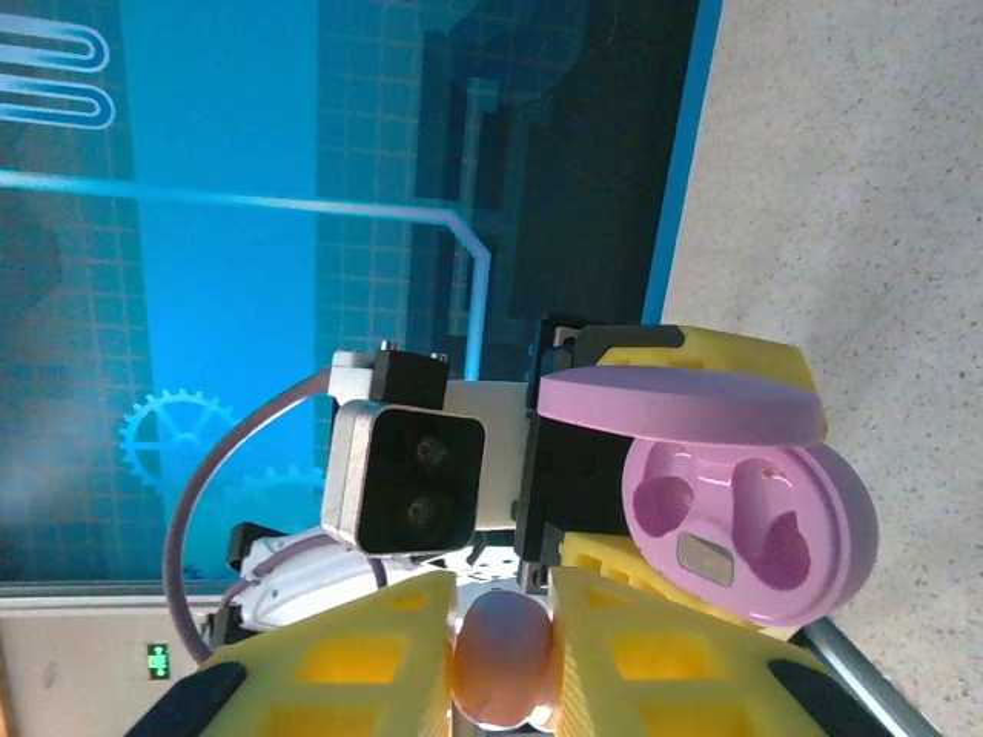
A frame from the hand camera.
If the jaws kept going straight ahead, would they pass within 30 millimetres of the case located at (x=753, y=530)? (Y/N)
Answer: N.
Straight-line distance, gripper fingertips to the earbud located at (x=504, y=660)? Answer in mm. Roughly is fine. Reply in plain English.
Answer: Distance from the claw tips to the earbud located at (x=504, y=660) is estimated at 13 millimetres.
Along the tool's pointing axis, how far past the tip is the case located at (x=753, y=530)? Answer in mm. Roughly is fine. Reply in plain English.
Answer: The forward distance from the fingertips along the tool axis to the case located at (x=753, y=530) is 27 millimetres.
